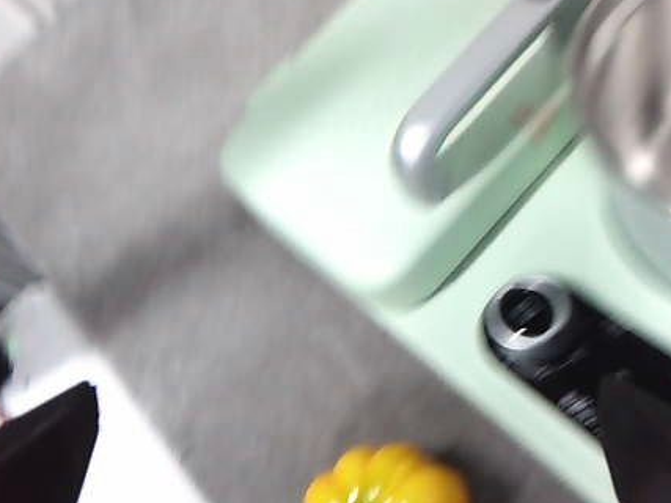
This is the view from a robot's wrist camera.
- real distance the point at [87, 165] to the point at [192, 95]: 11 cm.
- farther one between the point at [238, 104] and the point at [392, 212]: The point at [238, 104].
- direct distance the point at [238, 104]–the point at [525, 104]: 29 cm.
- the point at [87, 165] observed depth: 62 cm.
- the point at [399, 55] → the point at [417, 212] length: 11 cm.
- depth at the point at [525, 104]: 34 cm.
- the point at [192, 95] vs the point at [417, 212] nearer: The point at [417, 212].
